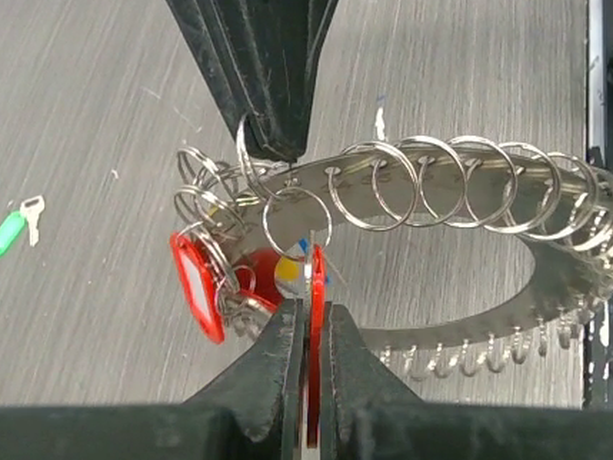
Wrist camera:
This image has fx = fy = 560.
Camera distance of the red tag at (313, 329)?
=> 4.9 inches
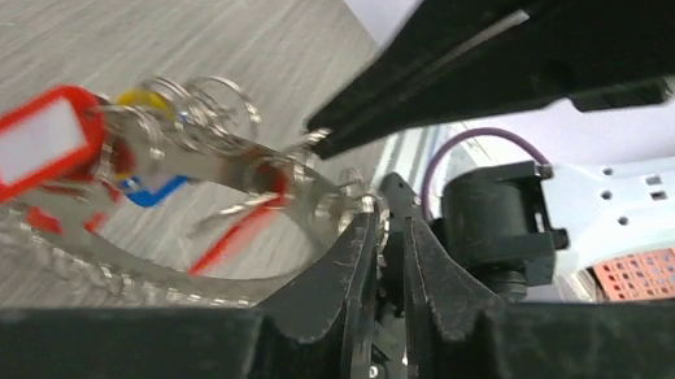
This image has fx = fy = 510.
Camera distance of the red-tagged key at (52, 135)?
=> 5.7 inches
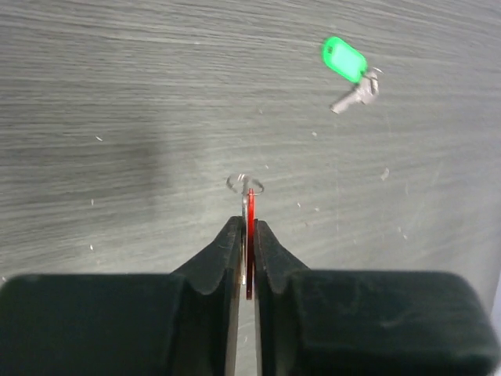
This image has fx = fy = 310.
Camera distance of the green tag?
=> 9.1 inches
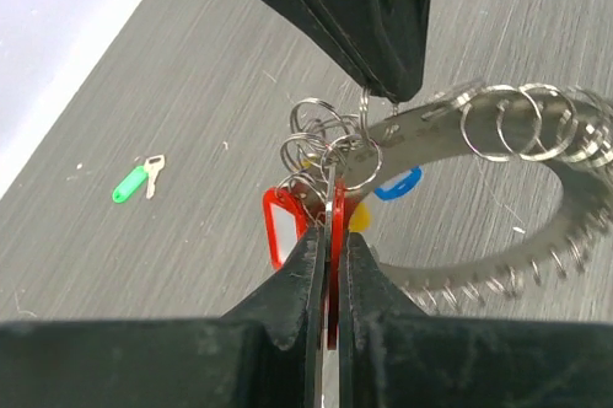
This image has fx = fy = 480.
Camera distance of the red plastic key tag at (284, 219)?
=> 6.9 inches
